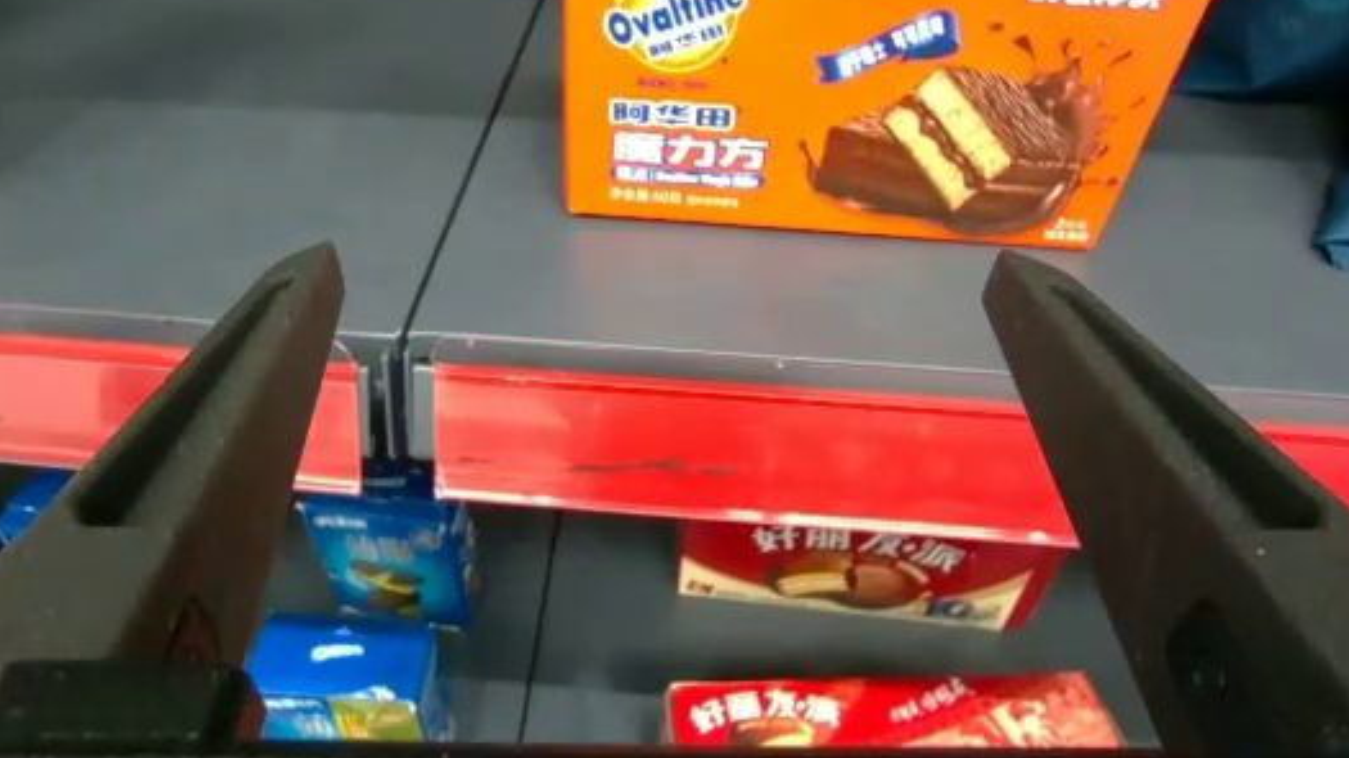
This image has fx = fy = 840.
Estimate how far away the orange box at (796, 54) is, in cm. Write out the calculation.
Physical span: about 17.3 cm
Endpoints: (566, 42), (1172, 74)
Span in the image = sqrt((1172 - 566)^2 + (74 - 42)^2) = 607 px
Depth = focal length * physical span / span in the image = 840 * 17.3 / 607 = 23.9 cm
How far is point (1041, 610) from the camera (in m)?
0.627
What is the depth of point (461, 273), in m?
0.263
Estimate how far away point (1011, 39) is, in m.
0.236
